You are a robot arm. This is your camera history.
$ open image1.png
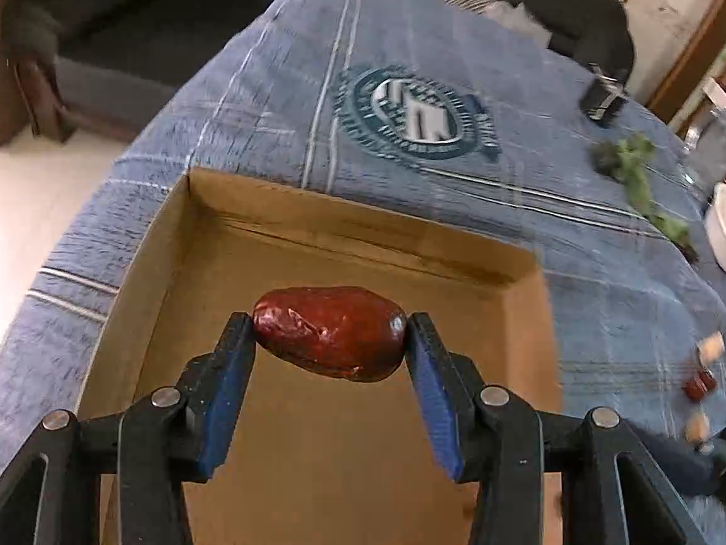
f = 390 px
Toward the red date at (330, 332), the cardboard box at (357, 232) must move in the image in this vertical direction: down.
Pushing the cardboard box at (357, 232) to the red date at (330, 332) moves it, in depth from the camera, closer
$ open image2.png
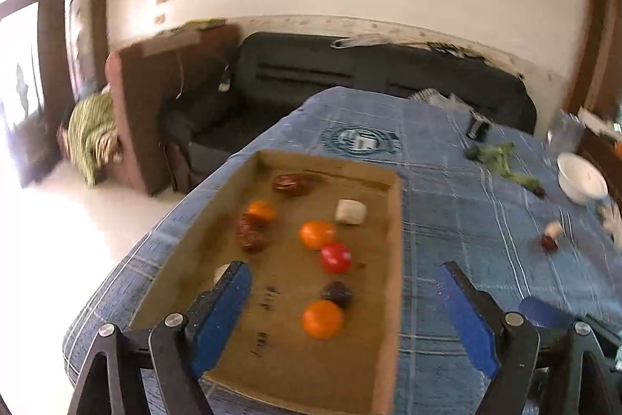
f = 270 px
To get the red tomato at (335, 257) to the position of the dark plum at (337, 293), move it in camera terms 2 millimeters right, 26 millimeters down and 26 millimeters back.
